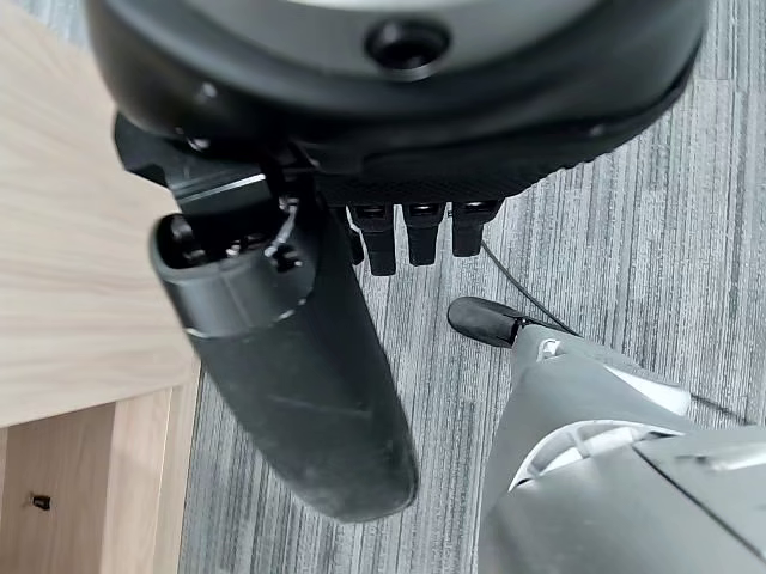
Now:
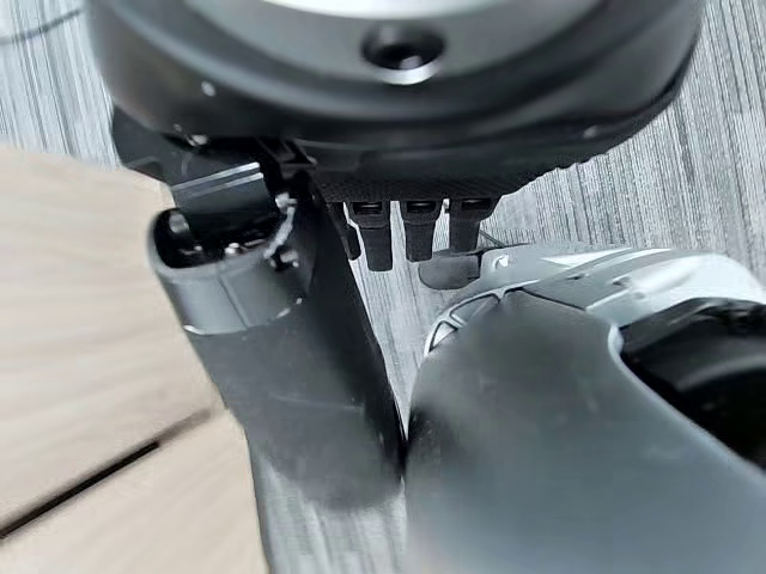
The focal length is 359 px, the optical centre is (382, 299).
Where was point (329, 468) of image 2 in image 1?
moved
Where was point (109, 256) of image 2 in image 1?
[143, 195]
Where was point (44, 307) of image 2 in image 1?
[60, 226]
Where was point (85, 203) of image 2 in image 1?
hidden
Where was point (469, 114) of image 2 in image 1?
on the gripper
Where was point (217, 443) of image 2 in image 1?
[177, 424]
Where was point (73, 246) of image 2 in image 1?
[112, 173]
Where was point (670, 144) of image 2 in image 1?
[727, 275]
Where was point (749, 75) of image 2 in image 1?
out of view
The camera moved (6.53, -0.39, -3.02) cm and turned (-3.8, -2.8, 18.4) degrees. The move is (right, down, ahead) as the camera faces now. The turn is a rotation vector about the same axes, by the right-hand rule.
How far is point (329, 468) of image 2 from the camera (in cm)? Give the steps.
Match in image 1: it moved, so can't triangulate
Estimated depth ≈ 8.1 cm
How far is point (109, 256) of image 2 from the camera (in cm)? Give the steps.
Match in image 1: (143, 195)
Lens distortion: small
Without the rotation = (143, 195) rotated by (3.8, 2.8, -18.4) degrees = (141, 250)
Parallax in x = 141 - 109 = 32 px
Pixels from centre = 141 - 382 = -241 px
Depth = (focal length × move right - pixels from centre × move ahead) / parallax = (359 × 6.53 - (-241) × (-3.02)) / 32 = (2344.27 - 727.82) / 32 = 1616.45 / 32 = 50.5 cm
